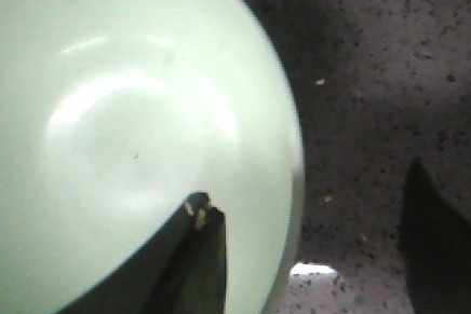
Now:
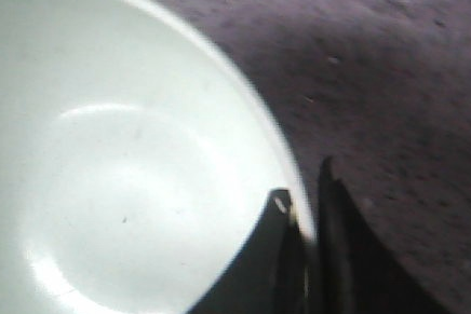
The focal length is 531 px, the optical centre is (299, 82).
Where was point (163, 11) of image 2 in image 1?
moved
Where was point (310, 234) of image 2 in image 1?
on the gripper
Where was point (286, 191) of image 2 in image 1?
on the gripper
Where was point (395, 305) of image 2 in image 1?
on the gripper
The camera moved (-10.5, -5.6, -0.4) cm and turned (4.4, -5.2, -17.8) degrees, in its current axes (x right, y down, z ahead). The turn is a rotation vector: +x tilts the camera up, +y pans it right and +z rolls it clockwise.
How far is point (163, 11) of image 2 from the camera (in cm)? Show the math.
Match in image 1: it moved, so can't triangulate
Depth: about 11.0 cm
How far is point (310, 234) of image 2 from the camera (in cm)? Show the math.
Match in image 1: it moves with the camera, so can't triangulate
Depth: about 9.7 cm
